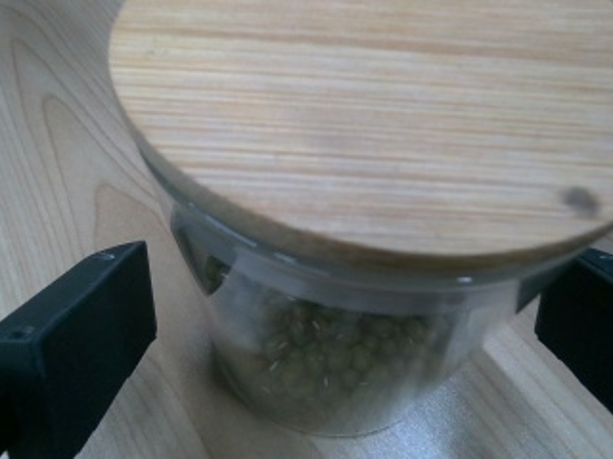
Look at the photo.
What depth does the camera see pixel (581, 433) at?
~107 mm

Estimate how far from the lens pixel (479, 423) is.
~108 mm

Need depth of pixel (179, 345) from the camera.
~119 mm

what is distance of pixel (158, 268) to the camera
~134 mm

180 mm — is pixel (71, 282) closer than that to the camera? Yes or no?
Yes

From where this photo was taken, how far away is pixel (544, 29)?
~66 mm

